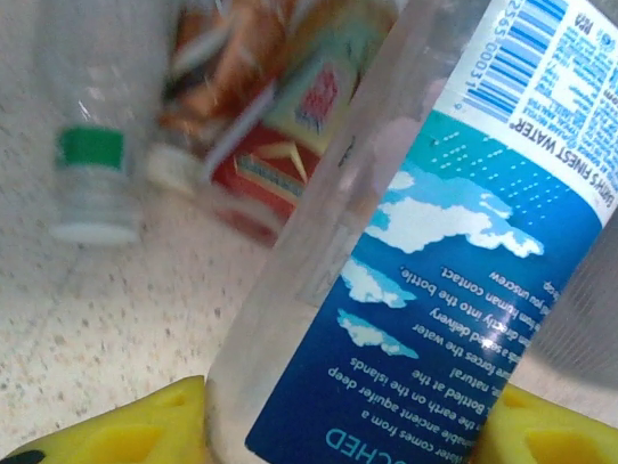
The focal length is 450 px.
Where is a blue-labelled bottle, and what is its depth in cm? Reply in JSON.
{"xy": [517, 99], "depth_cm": 6.7}
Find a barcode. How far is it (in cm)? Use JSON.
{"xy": [527, 40], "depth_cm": 6.7}
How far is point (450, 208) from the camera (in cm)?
6.7
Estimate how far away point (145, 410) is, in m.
0.076
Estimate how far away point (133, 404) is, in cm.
7.8
